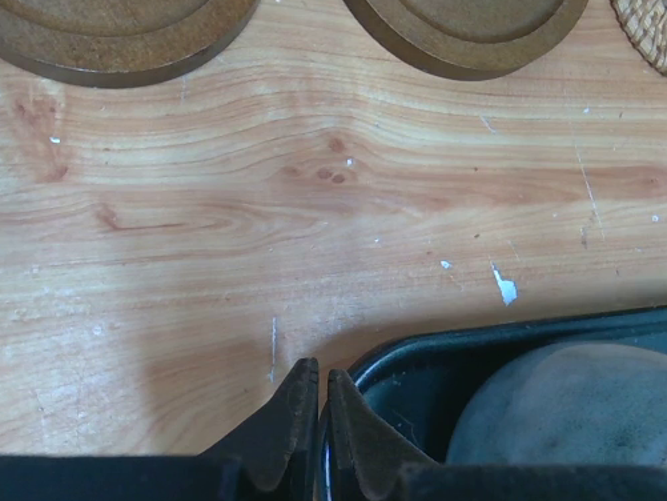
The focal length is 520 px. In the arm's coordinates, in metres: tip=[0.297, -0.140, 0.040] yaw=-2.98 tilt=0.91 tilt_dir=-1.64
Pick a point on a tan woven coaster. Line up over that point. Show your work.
Tan woven coaster: pixel (651, 17)
Going straight down, the gripper lands at: (297, 367)
Offset right in the picture ≈ 0.142 m
Offset up in the picture ≈ 0.141 m
Picture right, in the arm's axes = (cos(yaw), sin(yaw)) = (cos(-2.98), sin(-2.98)) = (-0.987, -0.161)
Picture up, in the arm's axes = (-sin(yaw), cos(yaw)) = (0.161, -0.987)
Move = offset right × picture right + offset up × picture up = 0.142 × (-0.987, -0.161) + 0.141 × (0.161, -0.987) = (-0.117, -0.162) m
New position = tip + move = (0.297, -0.140) + (-0.117, -0.162) = (0.180, -0.302) m
Distance to move = √((-0.117)² + (-0.162)²) = 0.200 m
Already lined up (within 0.02 m)? 0.200 ≥ 0.02, so no
